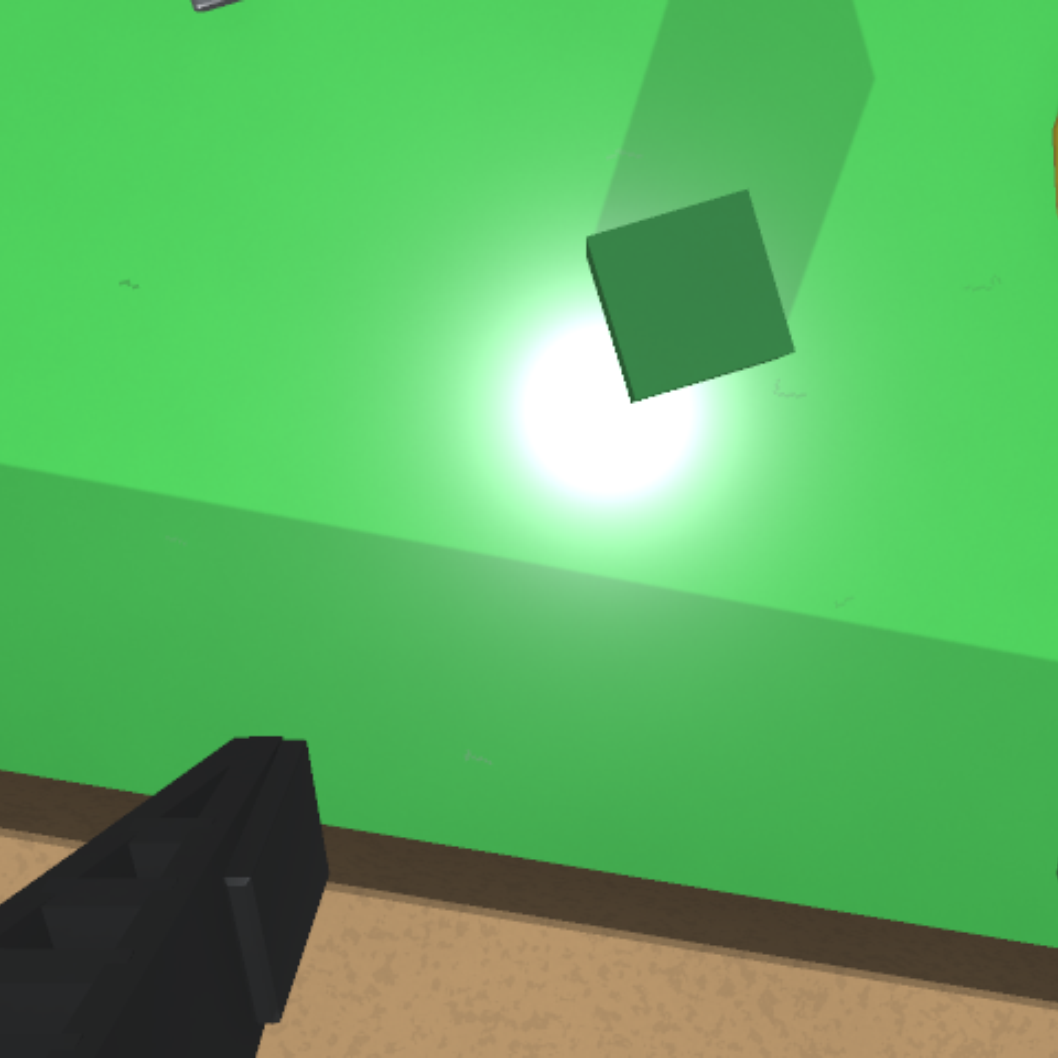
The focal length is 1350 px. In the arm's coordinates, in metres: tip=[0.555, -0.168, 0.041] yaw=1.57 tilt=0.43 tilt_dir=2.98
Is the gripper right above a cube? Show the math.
Cube: pixel (688, 296)
Going straight down, the gripper lands at: (651, 652)
Gap right in the image ≈ 0.004 m
Gap up in the image ≈ 0.050 m
Image right, in the arm's axes = (cos(yaw), sin(yaw)) = (cos(1.57), sin(1.57)) = (0.001, 1.000)
Image up, in the arm's axes = (-sin(yaw), cos(yaw)) = (-1.000, 0.001)
Move = gap right * image right + gap up * image up = 0.004 * (0.001, 1.000) + 0.050 * (-1.000, 0.001) = (-0.050, 0.004) m
Target = tip + move = (0.555, -0.168) + (-0.050, 0.004) = (0.505, -0.164) m
Distance to move = sqrt((-0.050)^2 + 0.004^2) = 0.050 m
Lined up (within 0.02 m)? 0.050 >= 0.02, so no
